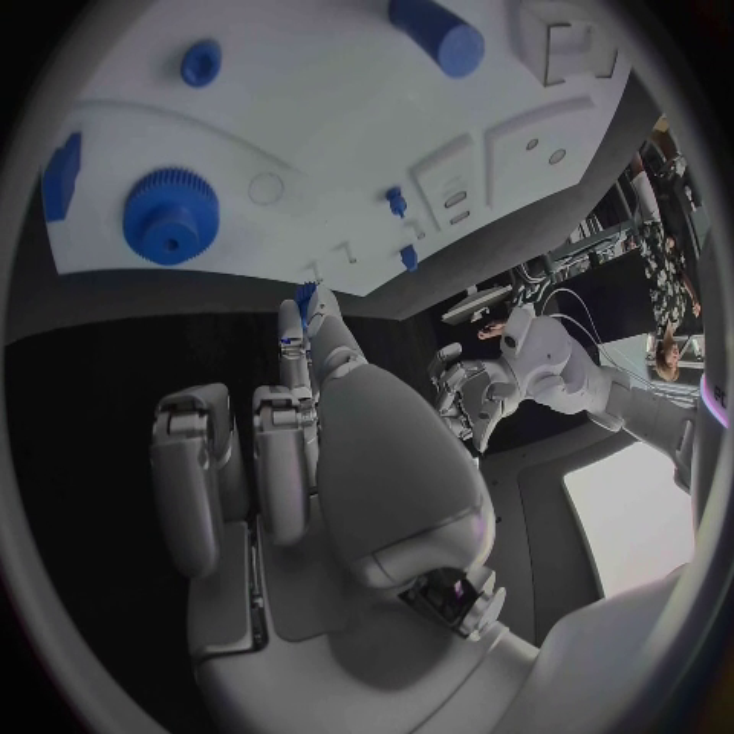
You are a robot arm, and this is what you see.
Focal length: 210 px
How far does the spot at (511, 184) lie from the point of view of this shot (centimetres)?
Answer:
14.8 centimetres.
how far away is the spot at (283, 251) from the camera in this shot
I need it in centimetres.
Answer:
17.1 centimetres.
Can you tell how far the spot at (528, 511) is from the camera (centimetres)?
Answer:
150.8 centimetres.
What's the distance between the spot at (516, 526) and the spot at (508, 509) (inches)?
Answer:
9.9 inches.
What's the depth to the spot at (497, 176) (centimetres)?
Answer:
13.6 centimetres.
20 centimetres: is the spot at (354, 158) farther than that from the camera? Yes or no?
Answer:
No.
